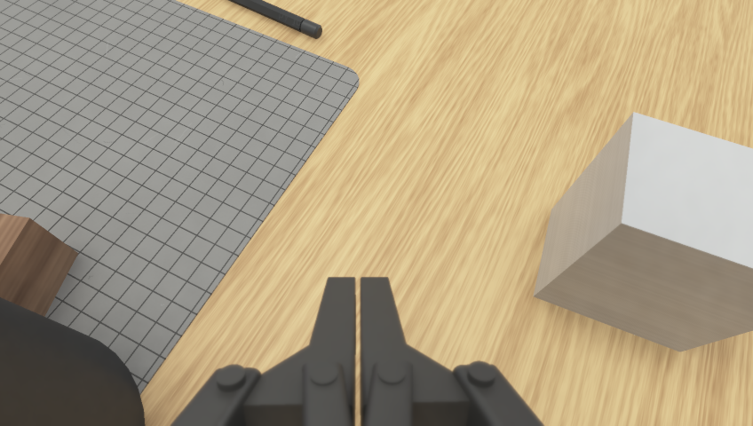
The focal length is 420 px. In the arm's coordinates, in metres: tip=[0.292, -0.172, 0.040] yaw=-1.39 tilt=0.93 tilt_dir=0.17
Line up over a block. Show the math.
Block: at (656, 237)
Where the gripper would land if it went straight down: (355, 356)
Gap right in the picture ≈ 0.080 m
Gap up in the picture ≈ 0.019 m
Picture right, in the arm's axes = (cos(yaw), sin(yaw)) = (cos(-1.39), sin(-1.39)) = (0.180, -0.984)
Picture up, in the arm's axes = (-sin(yaw), cos(yaw)) = (0.984, 0.180)
Move = gap right × picture right + gap up × picture up = 0.080 × (0.180, -0.984) + 0.019 × (0.984, 0.180) = (0.033, -0.075) m
Target = tip + move = (0.292, -0.172) + (0.033, -0.075) = (0.325, -0.247) m
Length of the move = √(0.033² + (-0.075)²) = 0.082 m
Lined up to begin with (within 0.02 m)? 0.082 ≥ 0.02, so no
